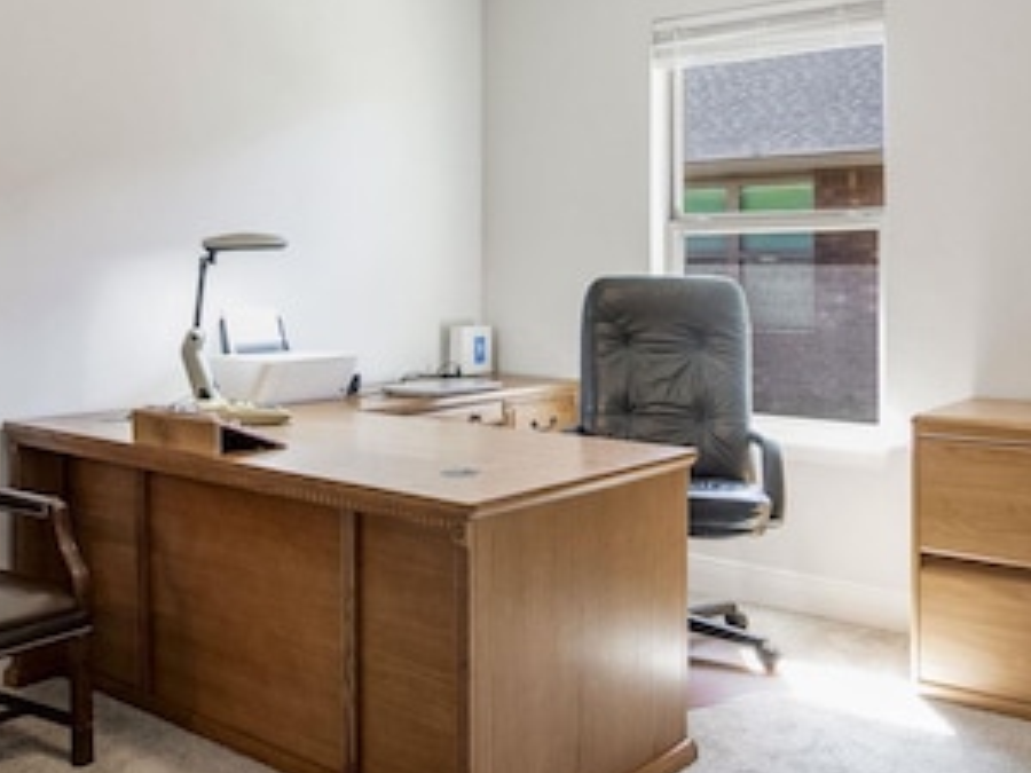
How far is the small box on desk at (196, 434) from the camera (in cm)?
270.0
